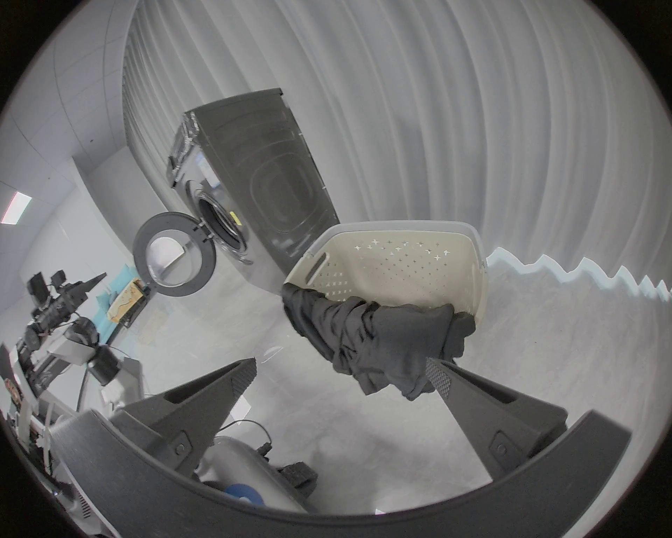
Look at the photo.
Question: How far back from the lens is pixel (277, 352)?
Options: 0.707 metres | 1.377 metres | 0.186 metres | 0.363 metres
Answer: 0.707 metres

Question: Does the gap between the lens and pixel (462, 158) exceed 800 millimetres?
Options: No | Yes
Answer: No

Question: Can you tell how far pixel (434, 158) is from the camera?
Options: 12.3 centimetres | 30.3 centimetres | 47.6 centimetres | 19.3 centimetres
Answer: 47.6 centimetres

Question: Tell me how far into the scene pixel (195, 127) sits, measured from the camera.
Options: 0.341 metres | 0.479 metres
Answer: 0.341 metres

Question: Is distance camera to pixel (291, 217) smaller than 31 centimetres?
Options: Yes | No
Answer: No

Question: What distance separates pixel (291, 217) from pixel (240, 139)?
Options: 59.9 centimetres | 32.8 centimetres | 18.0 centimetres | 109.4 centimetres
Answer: 32.8 centimetres

